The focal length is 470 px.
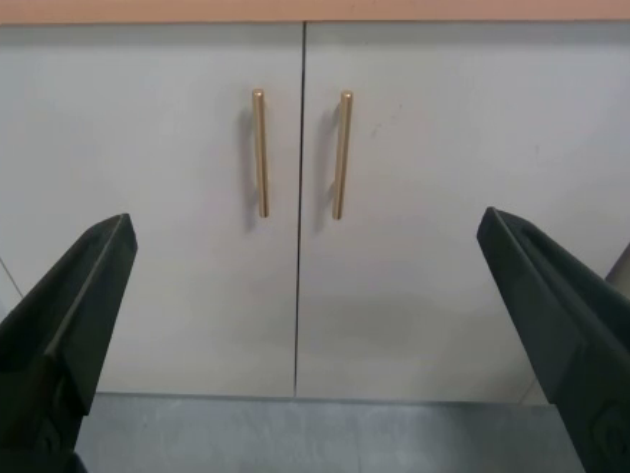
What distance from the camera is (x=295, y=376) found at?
2.513ft

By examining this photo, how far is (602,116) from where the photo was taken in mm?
462

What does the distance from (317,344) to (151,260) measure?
278 mm

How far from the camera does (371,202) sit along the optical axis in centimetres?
52.9

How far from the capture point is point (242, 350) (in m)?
0.710

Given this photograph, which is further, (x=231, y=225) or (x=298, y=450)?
(x=298, y=450)

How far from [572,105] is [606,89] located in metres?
0.028

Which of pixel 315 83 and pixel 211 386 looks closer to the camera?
pixel 315 83

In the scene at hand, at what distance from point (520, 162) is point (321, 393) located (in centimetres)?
50.1

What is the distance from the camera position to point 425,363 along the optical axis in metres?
0.736

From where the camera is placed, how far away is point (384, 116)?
45.9 cm

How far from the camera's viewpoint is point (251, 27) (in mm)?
397

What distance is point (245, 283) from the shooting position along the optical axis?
612 millimetres

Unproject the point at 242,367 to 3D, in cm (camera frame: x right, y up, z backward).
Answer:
(-11.8, -21.1, -74.3)

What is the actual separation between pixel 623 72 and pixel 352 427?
0.691 meters

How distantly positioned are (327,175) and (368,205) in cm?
6.3

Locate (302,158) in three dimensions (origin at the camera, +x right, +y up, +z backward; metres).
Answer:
(-0.014, 0.080, -0.487)

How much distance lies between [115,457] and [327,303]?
1.658 feet

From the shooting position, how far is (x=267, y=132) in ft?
1.541

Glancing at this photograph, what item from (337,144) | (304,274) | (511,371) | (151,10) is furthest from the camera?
(511,371)

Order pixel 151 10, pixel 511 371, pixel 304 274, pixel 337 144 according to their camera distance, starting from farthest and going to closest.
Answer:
pixel 511 371, pixel 304 274, pixel 337 144, pixel 151 10

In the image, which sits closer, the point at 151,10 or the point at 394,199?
the point at 151,10

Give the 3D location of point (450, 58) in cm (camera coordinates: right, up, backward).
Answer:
(11.6, 15.4, -42.0)
